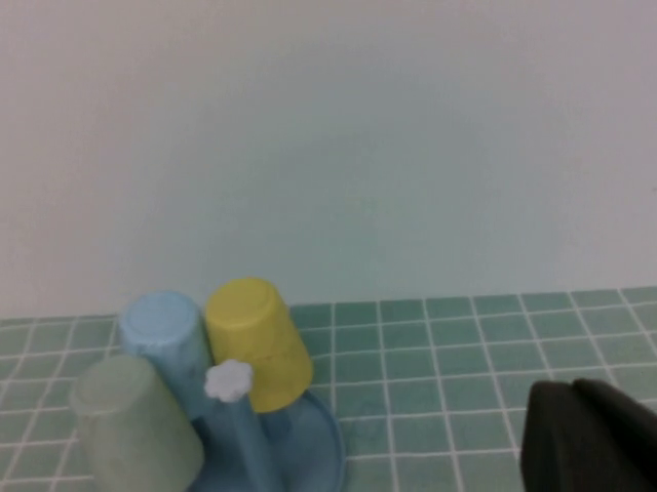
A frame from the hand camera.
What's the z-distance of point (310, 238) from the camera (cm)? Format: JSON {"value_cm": 59.7}
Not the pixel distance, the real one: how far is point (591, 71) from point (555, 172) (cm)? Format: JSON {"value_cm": 9.0}
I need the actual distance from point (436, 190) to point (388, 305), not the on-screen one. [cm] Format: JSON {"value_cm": 13.6}
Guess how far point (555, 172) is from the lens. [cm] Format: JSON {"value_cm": 54.4}
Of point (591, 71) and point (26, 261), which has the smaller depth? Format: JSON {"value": "point (591, 71)"}
